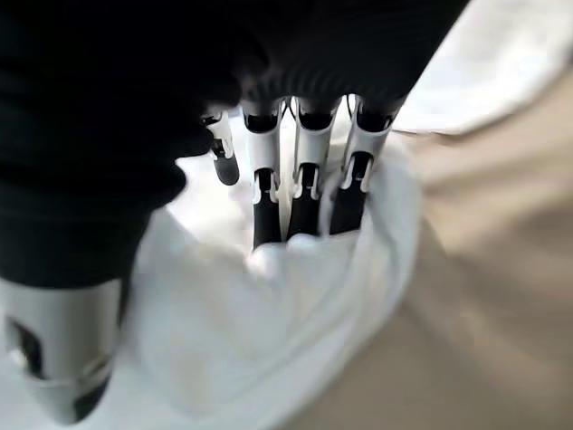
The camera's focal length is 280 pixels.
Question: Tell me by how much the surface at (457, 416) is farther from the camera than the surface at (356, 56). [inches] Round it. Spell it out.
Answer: Two inches

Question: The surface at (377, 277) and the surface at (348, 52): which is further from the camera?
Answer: The surface at (377, 277)

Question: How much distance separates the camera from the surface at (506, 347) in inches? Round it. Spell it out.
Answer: Six inches

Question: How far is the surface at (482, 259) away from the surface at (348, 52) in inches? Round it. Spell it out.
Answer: Six inches

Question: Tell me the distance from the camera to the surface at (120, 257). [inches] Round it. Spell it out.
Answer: Three inches

